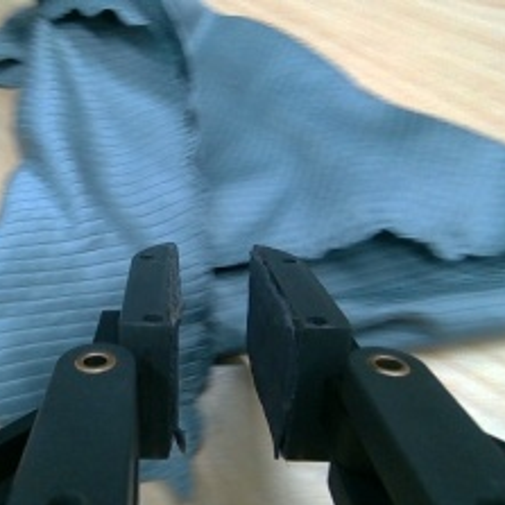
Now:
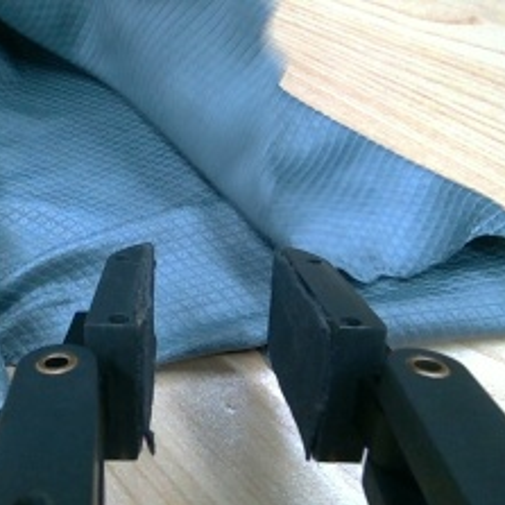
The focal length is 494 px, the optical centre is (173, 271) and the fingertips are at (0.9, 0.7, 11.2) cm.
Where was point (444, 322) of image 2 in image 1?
out of view
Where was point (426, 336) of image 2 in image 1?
[502, 331]
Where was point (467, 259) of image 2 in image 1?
out of view
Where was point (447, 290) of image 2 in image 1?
out of view
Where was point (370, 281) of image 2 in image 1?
[455, 261]
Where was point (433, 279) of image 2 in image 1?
out of view
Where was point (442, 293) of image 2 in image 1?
out of view
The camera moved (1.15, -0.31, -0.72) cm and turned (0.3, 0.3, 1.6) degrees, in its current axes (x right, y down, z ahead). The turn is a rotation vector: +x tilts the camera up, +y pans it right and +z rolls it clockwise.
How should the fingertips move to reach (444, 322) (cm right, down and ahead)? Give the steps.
In image 1: out of view, so can't triangulate
Depth ≈ 10.2 cm
Right of the camera = (x - centre x) × depth / focal length = (444 - 173) × 10.2 / 494 = 5.6 cm
Down from the camera = (y - centre y) × depth / focal length = (322 - 271) × 10.2 / 494 = 1.1 cm
Offset = (right, down, depth) - fingertips = (5.6, 1.1, 10.2) - (0.9, 0.7, 11.2) = (4.7, 0.4, -1.0) cm
Is that point where the fingertips would close? maybe
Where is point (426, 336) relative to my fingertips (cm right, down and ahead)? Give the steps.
In image 1: (502, 331)
Lens distortion: small
With the camera's turn undone = (502, 331) rotated by (-0.3, -0.3, -1.6) degrees = (500, 324)
Shift in x = 500 - 426 = 74 px
Pixels from centre = 500 - 173 = 327 px
Depth = (focal length × move right - pixels from centre × move ahead) / shift = (494 × 1.15 - 327 × (-0.72)) / 74 = (568.1 - (-235.44)) / 74 = 803.54 / 74 = 10.9 cm
Right of the camera = (x - centre x) × depth / focal length = (426 - 173) × 10.9 / 494 = 5.6 cm
Down from the camera = (y - centre y) × depth / focal length = (336 - 271) × 10.9 / 494 = 1.4 cm
Offset = (right, down, depth) - fingertips = (5.6, 1.4, 10.9) - (0.9, 0.7, 11.2) = (4.7, 0.7, -0.3) cm
Is that point where the fingertips would close? maybe
